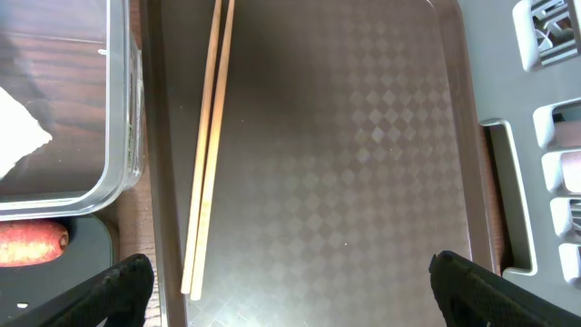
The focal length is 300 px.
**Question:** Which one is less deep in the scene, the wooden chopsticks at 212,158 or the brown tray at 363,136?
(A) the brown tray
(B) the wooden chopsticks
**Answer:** (B)

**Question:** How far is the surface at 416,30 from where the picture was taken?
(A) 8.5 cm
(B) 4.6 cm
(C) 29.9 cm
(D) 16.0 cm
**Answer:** (C)

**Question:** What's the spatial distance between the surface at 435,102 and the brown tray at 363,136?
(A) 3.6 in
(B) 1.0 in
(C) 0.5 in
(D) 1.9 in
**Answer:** (A)

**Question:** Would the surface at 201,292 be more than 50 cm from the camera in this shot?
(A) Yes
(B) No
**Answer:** (B)

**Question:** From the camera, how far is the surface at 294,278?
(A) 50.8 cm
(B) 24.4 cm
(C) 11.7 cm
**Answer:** (B)

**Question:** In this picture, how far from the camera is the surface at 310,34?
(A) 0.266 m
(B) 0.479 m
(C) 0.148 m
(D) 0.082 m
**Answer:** (A)

